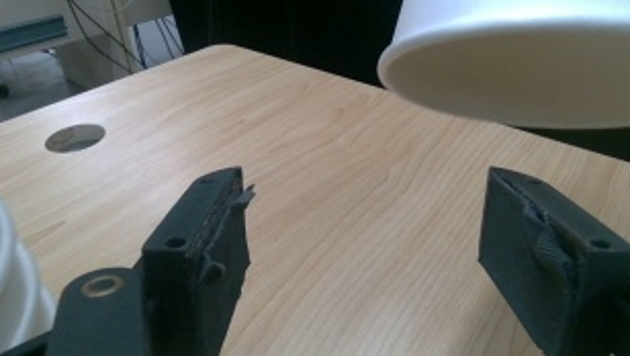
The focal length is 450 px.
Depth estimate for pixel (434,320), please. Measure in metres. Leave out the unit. 0.236
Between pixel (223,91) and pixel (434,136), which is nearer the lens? pixel (434,136)
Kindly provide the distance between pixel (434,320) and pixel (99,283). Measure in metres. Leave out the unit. 0.204
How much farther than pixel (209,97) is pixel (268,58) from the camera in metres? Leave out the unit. 0.084
